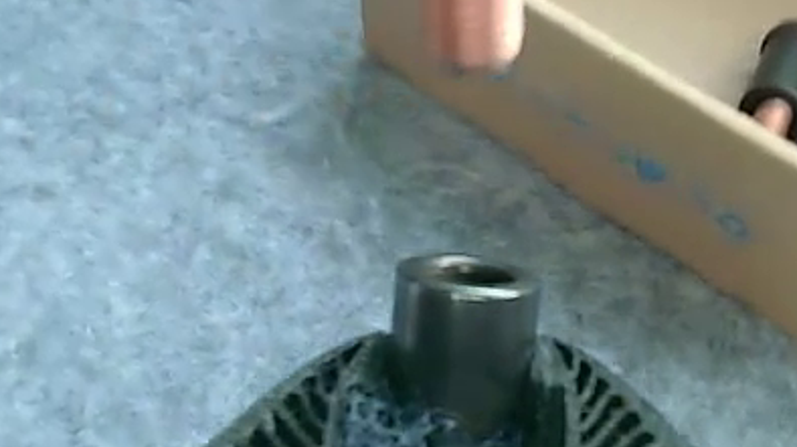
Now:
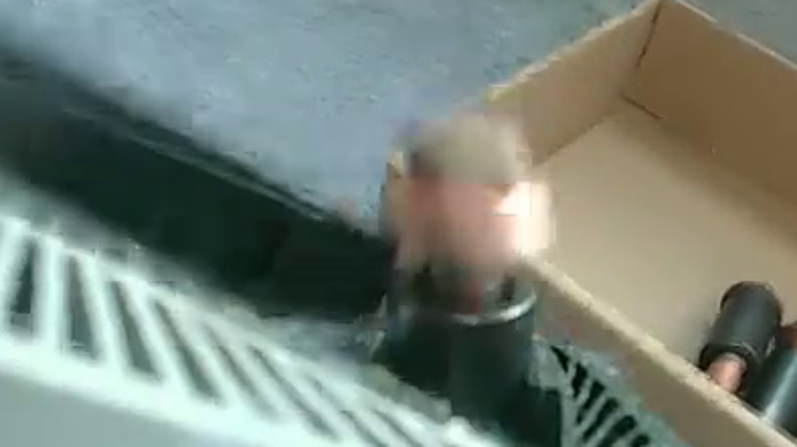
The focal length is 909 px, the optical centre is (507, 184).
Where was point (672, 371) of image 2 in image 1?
[713, 115]
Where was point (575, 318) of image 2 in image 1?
[593, 70]
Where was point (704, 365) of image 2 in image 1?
[749, 110]
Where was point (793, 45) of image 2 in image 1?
out of view
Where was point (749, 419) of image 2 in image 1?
out of view
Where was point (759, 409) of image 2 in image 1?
out of view
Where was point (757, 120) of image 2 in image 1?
out of view
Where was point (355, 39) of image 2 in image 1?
out of view
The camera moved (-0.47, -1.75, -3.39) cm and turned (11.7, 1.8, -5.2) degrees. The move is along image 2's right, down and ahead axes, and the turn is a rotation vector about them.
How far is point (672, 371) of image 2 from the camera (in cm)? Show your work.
In image 1: (713, 115)
Lens distortion: small
Without the rotation = (713, 115) rotated by (-11.7, -1.8, 5.2) degrees = (681, 319)
Disparity in y = 319 − 371 = -52 px
Pixels from centre = 319 − 184 = 135 px
Depth = (focal length × move down − pixels from centre × move ahead) ÷ disparity = (909 × (-1.75) − 135 × (-3.39)) ÷ (-52) = (-1590.75 − (-457.65)) ÷ (-52) = -1133.1 ÷ (-52) = 21.8 cm
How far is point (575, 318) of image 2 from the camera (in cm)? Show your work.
In image 1: (593, 70)
Lens distortion: small
Without the rotation = (593, 70) rotated by (-11.7, -1.8, 5.2) degrees = (565, 263)
Disparity in y = 263 − 318 = -55 px
Pixels from centre = 263 − 184 = 79 px
Depth = (focal length × move down − pixels from centre × move ahead) ÷ disparity = (909 × (-1.75) − 79 × (-3.39)) ÷ (-55) = (-1590.75 − (-267.81)) ÷ (-55) = -1322.94 ÷ (-55) = 24.1 cm
